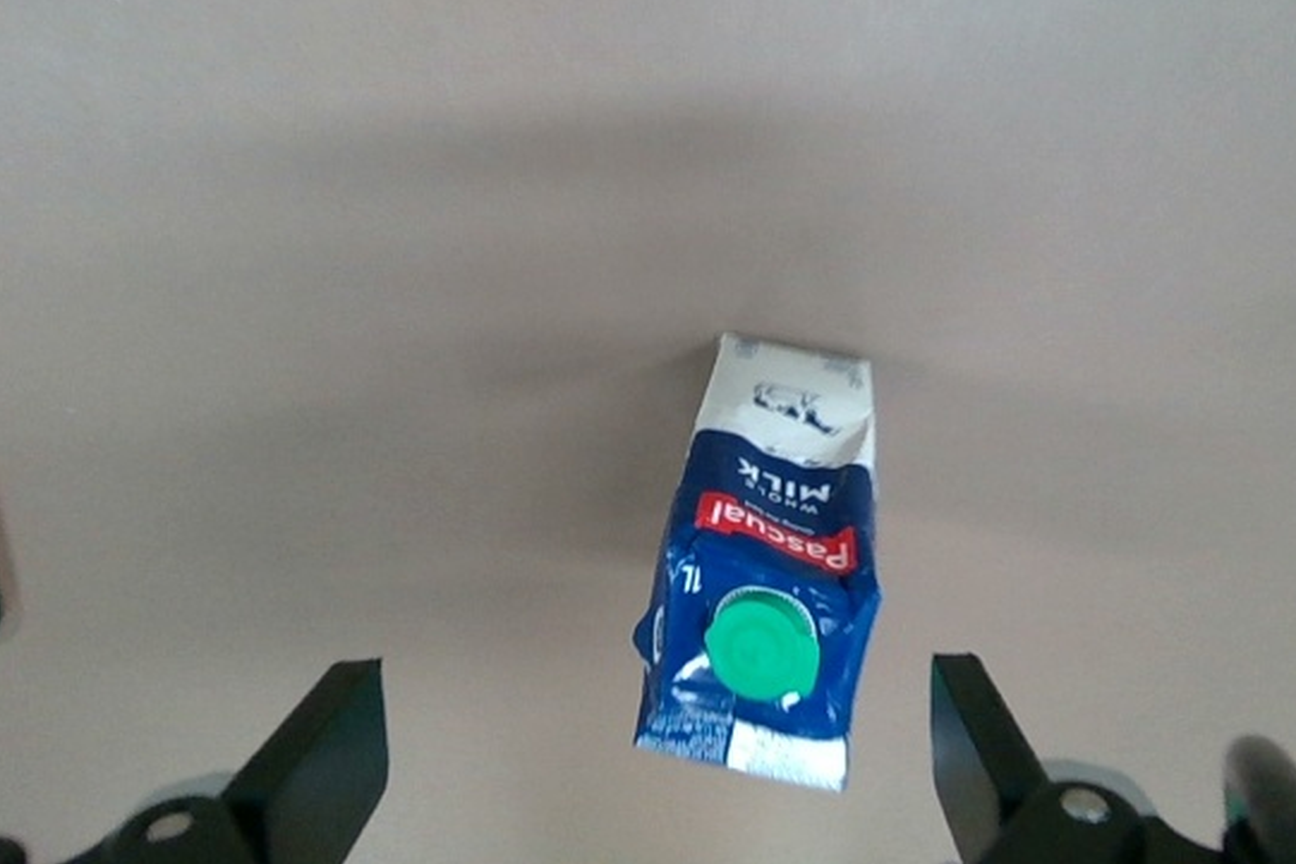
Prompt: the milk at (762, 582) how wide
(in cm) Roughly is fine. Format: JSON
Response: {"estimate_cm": 7}

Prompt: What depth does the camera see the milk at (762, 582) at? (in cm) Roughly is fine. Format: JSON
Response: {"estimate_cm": 30}

